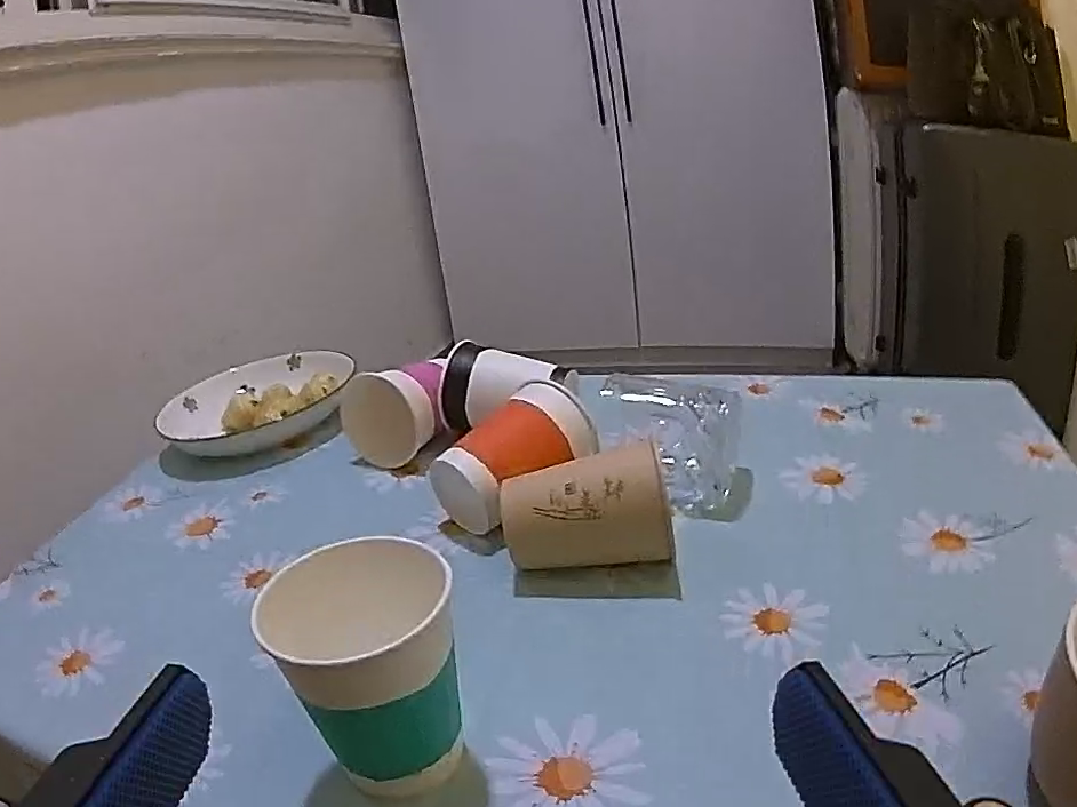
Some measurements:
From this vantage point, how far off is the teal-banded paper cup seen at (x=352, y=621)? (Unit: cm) 27.7 centimeters
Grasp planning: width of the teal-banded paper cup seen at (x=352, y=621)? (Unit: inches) 2.4 inches
